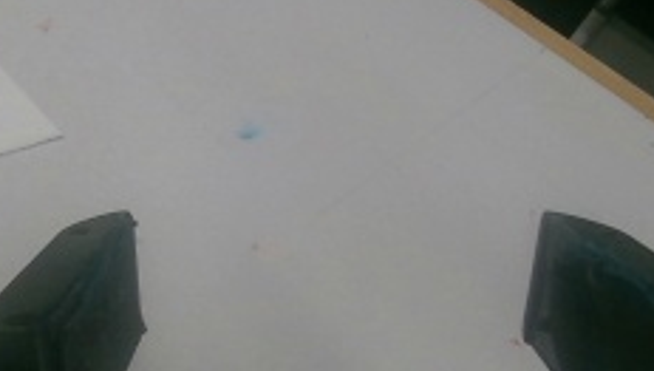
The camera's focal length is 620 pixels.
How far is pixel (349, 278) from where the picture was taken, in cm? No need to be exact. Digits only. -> 22
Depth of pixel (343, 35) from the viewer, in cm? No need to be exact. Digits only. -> 34
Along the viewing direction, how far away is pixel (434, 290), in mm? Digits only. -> 229
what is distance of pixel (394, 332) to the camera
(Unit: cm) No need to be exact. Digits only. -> 21
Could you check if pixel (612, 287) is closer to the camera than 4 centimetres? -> no
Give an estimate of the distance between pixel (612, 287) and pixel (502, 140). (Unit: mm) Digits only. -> 256
